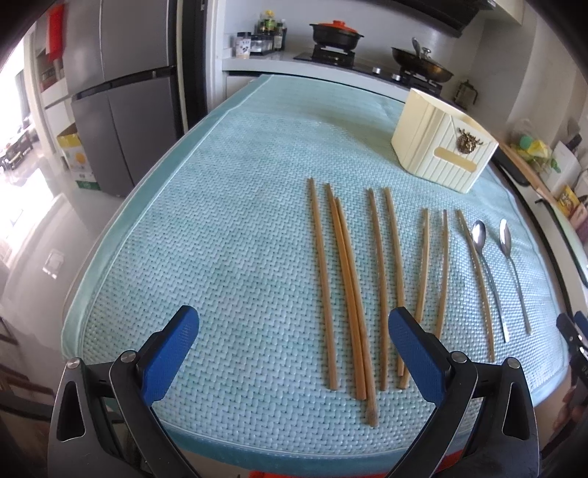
Between the point at (217, 368) and the point at (471, 259), which is further from where the shot was taken?
(a) the point at (471, 259) (b) the point at (217, 368)
(a) the point at (471, 259)
closest to cam between the point at (281, 405) and the point at (296, 300)?
(a) the point at (281, 405) (b) the point at (296, 300)
(a) the point at (281, 405)
Less than 68 millimetres between the lens and the point at (468, 332)?
(a) No (b) Yes
(a) No
Q: distance between the point at (217, 368) and the point at (471, 259)?
(a) 111 millimetres (b) 316 millimetres (c) 187 millimetres (d) 66 millimetres
(b) 316 millimetres
